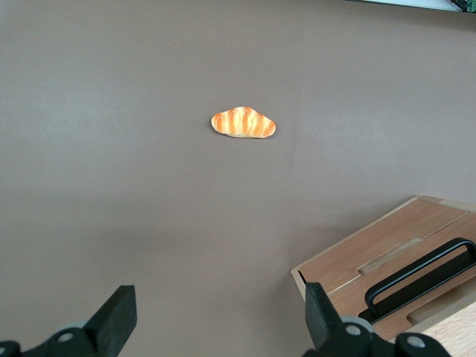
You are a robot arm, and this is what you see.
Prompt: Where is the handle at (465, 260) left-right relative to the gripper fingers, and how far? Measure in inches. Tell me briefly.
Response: Looks like 12.5 inches to the right.

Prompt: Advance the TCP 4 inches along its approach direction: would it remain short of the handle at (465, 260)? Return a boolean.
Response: True

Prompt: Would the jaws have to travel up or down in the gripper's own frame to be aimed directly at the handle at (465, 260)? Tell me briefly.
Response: It's down.

